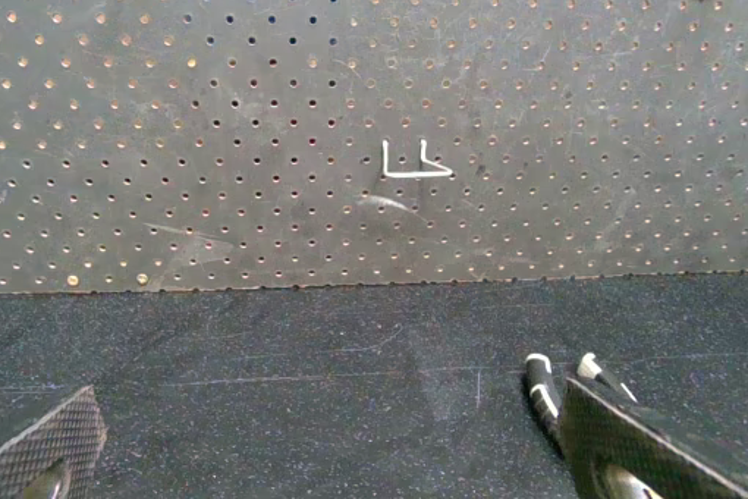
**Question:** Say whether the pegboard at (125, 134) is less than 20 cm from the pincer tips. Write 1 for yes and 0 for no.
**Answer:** 0

